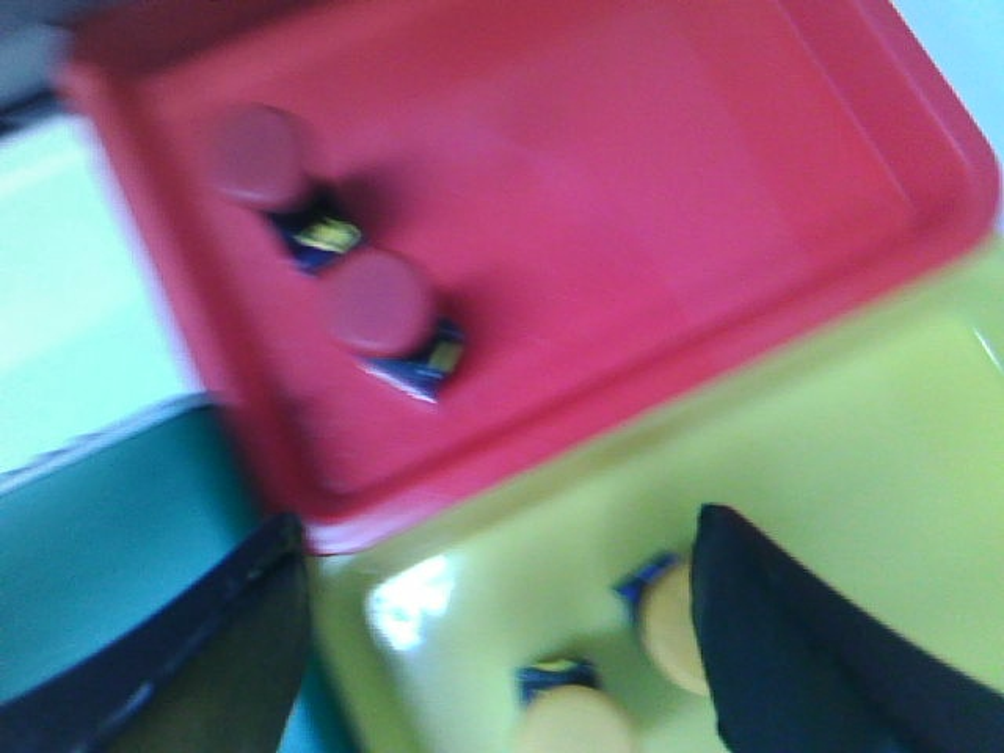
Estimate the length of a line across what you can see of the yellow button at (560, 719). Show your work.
Actual span ≈ 3.1 cm
Endpoints: (524, 719), (628, 719)
Span in pixels = 628 − 524 = 104 px
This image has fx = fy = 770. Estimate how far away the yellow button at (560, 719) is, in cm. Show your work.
Distance = focal length × actual span / span in pixels = 770 × 3.1 / 104 = 23.0 cm
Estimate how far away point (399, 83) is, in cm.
36.3
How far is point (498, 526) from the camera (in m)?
0.31
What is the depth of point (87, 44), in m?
0.33
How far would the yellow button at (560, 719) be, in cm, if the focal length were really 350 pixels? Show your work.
Distance = focal length × actual span / span in pixels = 350 × 3.1 / 104 = 10.4 cm
